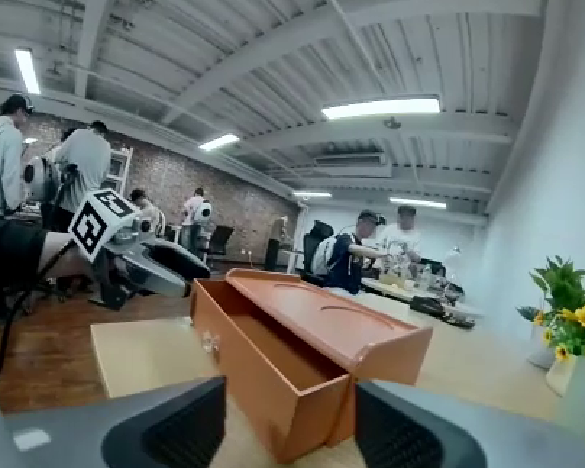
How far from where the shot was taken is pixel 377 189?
16.662 ft

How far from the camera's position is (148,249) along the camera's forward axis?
0.936 feet

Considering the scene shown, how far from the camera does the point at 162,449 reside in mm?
53

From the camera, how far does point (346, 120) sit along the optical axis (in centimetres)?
327.2

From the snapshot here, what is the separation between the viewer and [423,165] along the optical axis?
4103mm

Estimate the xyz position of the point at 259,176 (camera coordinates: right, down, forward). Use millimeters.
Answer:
(-874, -1579, 5897)

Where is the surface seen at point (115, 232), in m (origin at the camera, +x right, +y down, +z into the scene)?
(-0.231, -0.010, 0.242)

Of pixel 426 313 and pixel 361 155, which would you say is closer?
pixel 426 313

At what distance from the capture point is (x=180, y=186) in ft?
15.853

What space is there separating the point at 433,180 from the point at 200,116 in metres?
4.677

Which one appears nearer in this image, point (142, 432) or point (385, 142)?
point (142, 432)

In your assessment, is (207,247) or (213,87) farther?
(207,247)

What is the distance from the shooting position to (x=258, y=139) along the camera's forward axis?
4.550 m

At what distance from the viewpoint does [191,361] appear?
0.194 meters

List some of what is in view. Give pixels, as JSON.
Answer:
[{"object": "box", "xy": [294, 341]}]

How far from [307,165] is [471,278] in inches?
184.24

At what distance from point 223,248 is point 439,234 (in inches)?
196.48

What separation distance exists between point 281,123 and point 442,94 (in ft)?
8.920
